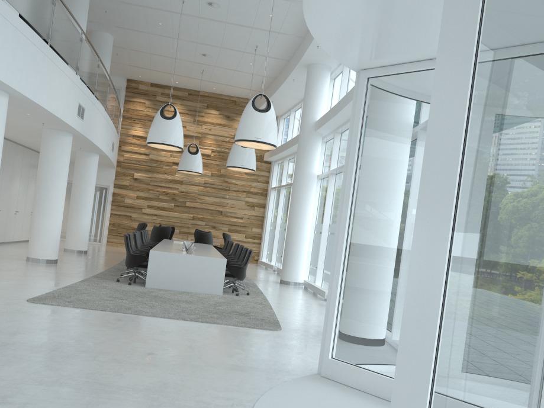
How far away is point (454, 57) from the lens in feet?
7.60

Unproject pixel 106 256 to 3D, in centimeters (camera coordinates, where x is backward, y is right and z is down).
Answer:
(-1610, -507, 162)

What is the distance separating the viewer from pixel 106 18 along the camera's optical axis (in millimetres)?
15123

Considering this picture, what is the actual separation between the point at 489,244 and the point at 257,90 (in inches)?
747

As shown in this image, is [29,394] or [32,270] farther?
[32,270]

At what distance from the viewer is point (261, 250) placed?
70.7 ft

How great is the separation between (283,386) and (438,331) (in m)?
2.79

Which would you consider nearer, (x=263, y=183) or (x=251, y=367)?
(x=251, y=367)

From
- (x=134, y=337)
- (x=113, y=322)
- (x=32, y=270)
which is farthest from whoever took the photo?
(x=32, y=270)

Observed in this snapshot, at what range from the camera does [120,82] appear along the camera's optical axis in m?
21.4

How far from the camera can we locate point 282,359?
5756 millimetres

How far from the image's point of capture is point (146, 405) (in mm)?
3806

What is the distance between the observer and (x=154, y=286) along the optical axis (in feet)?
33.4

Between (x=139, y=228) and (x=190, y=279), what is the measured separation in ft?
27.6

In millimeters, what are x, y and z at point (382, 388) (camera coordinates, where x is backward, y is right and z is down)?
(-4690, 1015, 1686)

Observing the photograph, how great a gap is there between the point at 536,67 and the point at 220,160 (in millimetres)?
19870

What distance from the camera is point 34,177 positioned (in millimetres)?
18113

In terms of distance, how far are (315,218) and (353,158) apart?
10165 mm

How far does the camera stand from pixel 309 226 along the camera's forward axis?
14613 mm

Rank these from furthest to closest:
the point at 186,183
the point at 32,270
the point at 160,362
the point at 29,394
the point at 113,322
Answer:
the point at 186,183 > the point at 32,270 > the point at 113,322 > the point at 160,362 > the point at 29,394

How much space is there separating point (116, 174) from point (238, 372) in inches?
686

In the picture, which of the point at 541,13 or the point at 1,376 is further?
the point at 1,376

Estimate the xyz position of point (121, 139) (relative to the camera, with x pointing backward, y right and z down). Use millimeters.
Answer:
(-21242, -5997, -2548)
